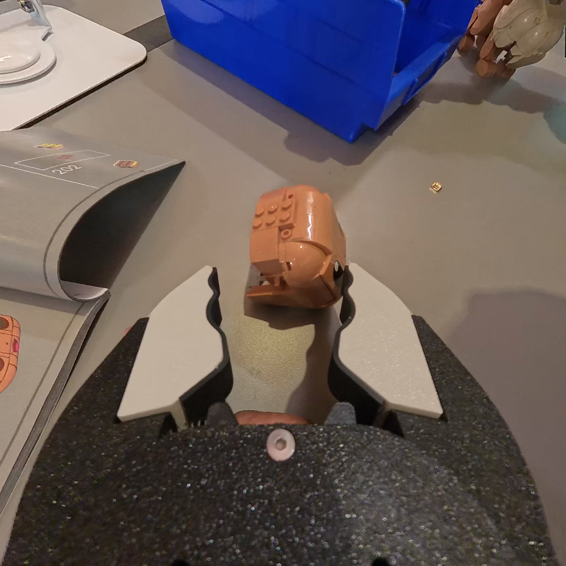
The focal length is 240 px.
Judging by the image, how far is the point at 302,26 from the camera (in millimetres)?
193

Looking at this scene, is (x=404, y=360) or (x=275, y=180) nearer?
(x=404, y=360)

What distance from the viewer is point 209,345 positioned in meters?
0.08

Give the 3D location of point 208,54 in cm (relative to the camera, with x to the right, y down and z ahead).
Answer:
(-8.7, -26.4, 27.5)

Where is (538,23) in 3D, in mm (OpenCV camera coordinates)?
(297, -301, 275)

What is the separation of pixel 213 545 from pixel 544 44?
523mm

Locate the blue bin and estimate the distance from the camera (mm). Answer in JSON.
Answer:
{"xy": [306, 52], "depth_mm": 205}

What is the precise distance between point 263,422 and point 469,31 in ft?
1.88

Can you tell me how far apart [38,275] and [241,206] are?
13.3 centimetres

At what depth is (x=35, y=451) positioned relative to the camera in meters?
0.12

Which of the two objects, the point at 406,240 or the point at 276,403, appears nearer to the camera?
the point at 276,403

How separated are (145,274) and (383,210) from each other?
0.660ft

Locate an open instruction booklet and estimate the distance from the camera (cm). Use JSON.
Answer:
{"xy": [61, 199], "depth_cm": 12.4}

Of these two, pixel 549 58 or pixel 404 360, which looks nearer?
pixel 404 360

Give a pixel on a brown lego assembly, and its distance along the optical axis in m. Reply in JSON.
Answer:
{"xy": [294, 245], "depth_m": 0.115}

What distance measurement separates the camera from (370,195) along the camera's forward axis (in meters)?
0.22

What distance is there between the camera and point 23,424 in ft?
0.39

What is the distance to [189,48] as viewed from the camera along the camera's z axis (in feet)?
0.94

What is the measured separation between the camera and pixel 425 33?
285 mm

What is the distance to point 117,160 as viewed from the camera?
175mm
